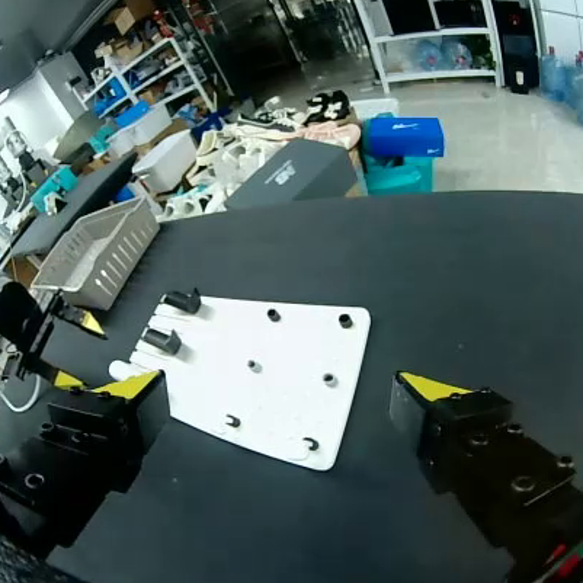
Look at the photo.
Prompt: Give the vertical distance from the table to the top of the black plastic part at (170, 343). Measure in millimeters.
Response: 38

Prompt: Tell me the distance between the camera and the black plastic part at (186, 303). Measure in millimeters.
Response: 374

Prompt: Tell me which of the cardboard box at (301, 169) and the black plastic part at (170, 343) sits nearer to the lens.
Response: black plastic part

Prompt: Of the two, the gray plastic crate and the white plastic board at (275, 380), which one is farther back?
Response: gray plastic crate

